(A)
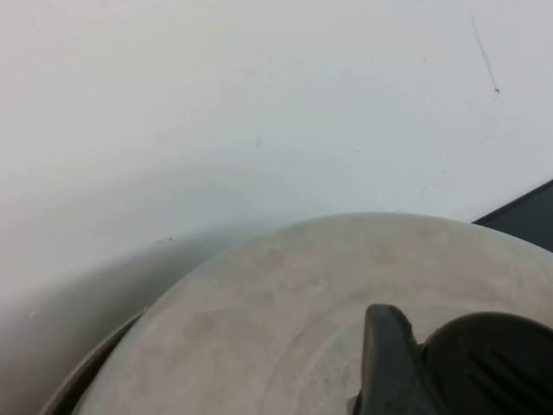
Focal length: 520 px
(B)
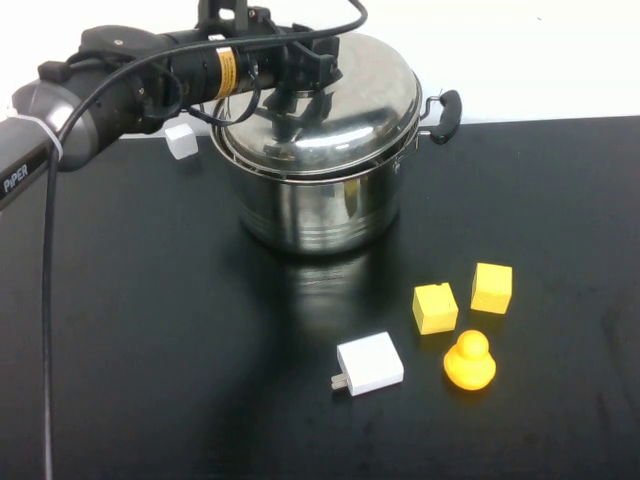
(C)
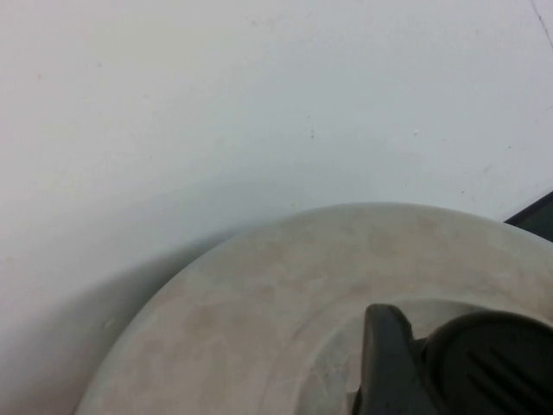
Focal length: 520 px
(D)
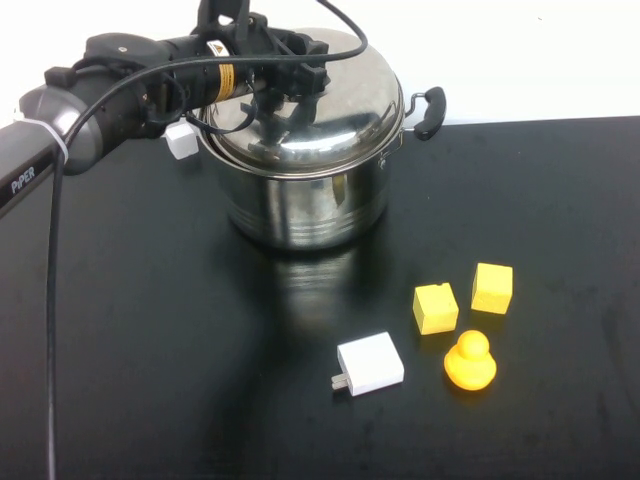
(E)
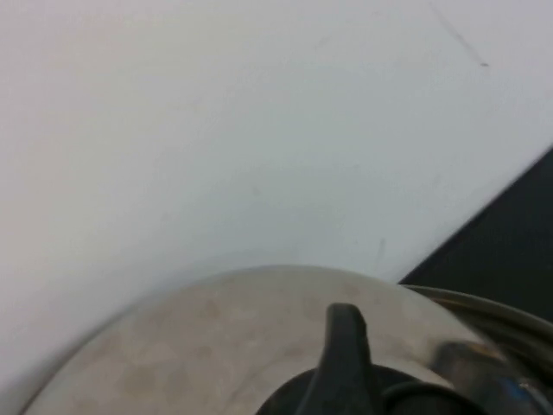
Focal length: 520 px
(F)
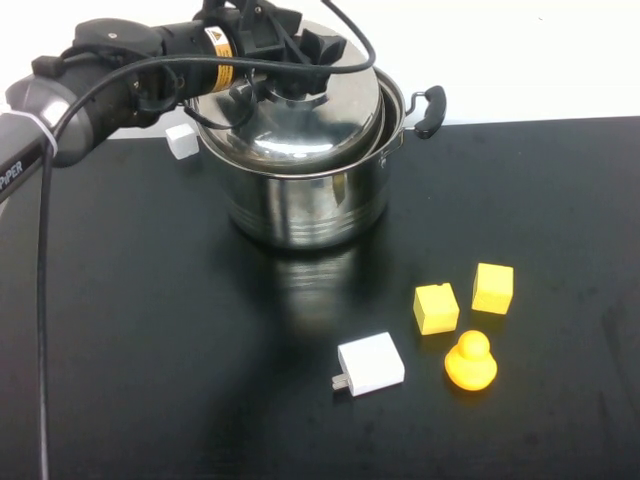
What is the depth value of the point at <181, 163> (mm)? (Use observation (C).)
approximately 177 millimeters

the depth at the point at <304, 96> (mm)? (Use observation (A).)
approximately 211 millimeters

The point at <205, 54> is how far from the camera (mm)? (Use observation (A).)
approximately 186 millimeters

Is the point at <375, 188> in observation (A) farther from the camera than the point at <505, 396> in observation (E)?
yes

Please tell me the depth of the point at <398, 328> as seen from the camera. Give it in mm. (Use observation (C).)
approximately 97 millimeters

